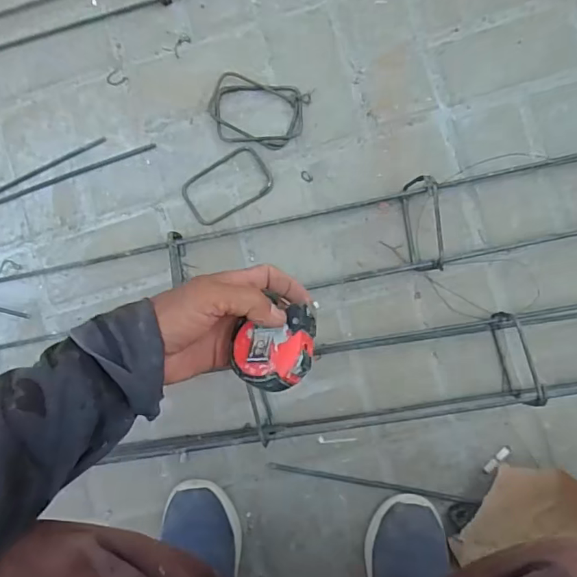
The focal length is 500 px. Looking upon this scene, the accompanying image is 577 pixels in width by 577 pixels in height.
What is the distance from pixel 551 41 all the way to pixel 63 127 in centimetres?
71.2

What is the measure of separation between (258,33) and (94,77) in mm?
252

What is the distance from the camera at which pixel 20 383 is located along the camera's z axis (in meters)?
0.326

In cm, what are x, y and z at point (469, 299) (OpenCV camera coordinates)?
(25.2, 1.5, 69.9)

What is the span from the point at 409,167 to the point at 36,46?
0.591 metres

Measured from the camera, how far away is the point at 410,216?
0.700 metres

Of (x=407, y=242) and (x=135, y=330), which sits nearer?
(x=135, y=330)

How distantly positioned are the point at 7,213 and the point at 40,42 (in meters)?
0.266

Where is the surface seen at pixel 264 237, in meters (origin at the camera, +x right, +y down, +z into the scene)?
(-0.035, -0.074, 0.722)

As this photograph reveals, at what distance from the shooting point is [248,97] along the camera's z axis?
2.368 feet

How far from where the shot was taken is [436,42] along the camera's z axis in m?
0.702

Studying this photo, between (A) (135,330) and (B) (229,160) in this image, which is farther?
(B) (229,160)

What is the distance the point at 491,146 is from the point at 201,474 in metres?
0.618

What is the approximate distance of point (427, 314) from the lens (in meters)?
0.704

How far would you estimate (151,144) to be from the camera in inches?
29.06

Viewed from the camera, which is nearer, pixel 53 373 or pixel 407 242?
pixel 53 373

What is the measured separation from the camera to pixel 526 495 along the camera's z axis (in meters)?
0.656

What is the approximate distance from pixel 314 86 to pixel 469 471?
58.7cm

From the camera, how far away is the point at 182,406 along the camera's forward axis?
2.413ft

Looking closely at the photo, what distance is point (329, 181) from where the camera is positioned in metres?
0.718

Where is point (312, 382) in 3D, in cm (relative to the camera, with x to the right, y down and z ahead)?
(3.4, 13.3, 71.4)
